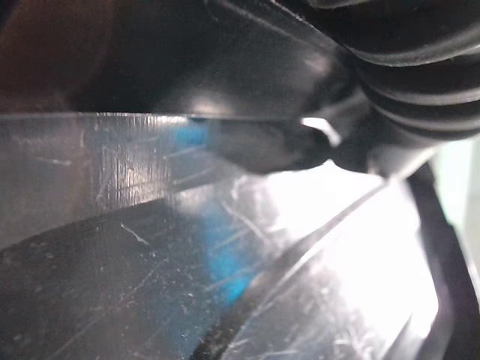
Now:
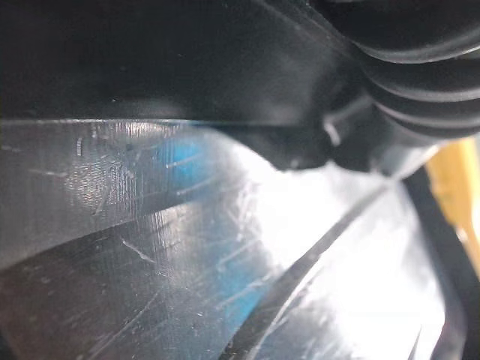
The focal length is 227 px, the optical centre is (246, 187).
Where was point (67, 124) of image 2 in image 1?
moved
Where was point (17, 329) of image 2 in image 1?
on the gripper
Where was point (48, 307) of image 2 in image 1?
on the gripper
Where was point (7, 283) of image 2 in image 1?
on the gripper
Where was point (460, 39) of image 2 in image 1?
on the gripper
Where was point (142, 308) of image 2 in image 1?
moved
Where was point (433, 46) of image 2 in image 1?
on the gripper
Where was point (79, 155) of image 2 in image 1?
moved
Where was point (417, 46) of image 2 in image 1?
on the gripper
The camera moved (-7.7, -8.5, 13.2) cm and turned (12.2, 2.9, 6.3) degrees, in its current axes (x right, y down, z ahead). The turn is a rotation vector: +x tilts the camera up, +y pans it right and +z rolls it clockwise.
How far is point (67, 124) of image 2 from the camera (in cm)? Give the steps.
Match in image 1: it moved, so can't triangulate
Depth: about 6.3 cm
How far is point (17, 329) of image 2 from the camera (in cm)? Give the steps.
Match in image 1: it moves with the camera, so can't triangulate
Depth: about 5.0 cm
